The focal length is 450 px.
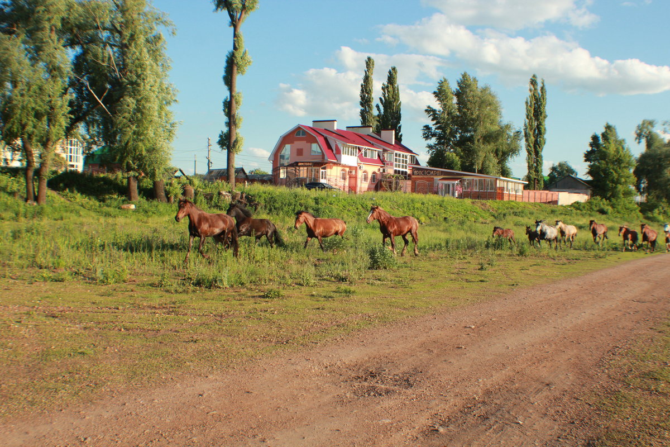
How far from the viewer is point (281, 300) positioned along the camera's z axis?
10297mm

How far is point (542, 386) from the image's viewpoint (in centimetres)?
562

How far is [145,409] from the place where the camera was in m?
4.82

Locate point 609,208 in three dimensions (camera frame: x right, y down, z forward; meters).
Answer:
(33.51, -1.80, 55.38)

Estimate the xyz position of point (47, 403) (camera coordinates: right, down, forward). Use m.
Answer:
(-3.10, 1.94, 4.91)

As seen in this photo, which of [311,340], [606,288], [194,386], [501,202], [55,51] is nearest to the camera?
[194,386]

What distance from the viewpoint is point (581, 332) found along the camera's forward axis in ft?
26.3

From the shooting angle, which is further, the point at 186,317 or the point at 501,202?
the point at 501,202

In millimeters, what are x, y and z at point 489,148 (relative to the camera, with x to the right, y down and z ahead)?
(24251, -11754, 71125)

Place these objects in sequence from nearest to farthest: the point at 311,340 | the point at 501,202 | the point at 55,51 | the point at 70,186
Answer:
the point at 311,340 < the point at 55,51 < the point at 70,186 < the point at 501,202

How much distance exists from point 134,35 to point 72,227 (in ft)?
43.8

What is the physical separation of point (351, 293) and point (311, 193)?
2346cm

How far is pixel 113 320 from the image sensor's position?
8.25 meters

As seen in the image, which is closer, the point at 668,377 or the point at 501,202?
the point at 668,377

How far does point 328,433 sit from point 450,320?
4.95 meters

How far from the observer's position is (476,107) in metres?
71.8

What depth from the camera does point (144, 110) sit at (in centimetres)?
2656

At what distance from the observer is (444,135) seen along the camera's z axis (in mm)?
76062

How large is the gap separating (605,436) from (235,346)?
487 cm

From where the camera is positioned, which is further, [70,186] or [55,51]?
[70,186]

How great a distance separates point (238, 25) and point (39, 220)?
1760 centimetres

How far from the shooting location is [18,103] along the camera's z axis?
2217cm

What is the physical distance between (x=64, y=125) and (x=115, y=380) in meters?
23.5
